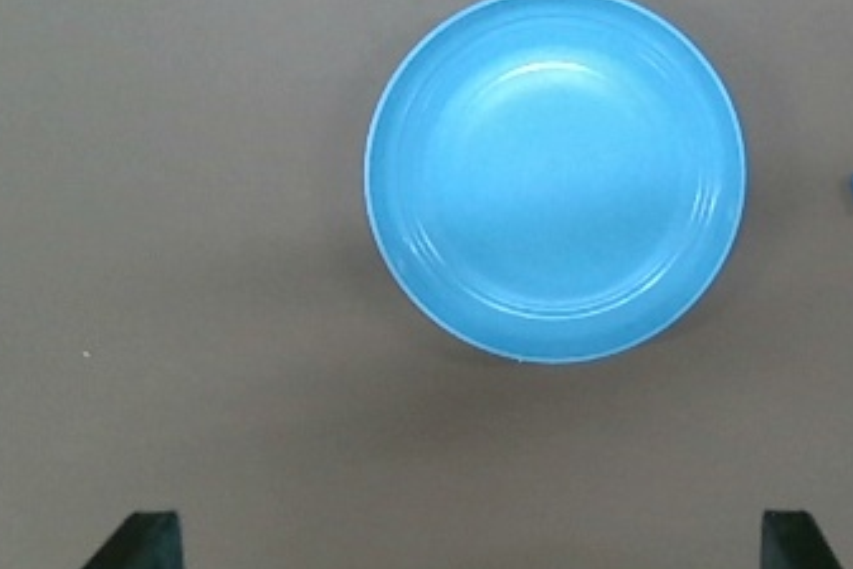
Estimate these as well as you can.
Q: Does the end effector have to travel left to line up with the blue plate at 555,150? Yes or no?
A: No.
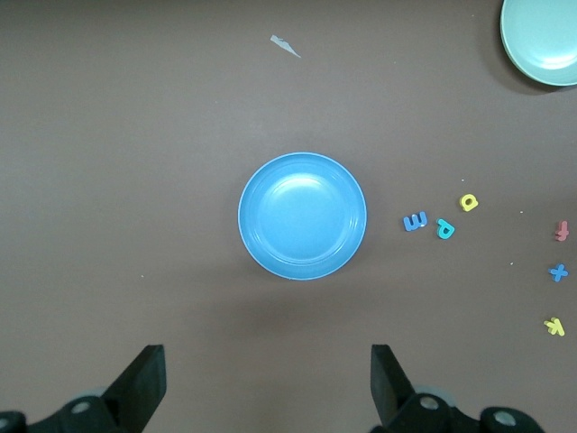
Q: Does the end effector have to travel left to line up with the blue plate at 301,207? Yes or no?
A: No.
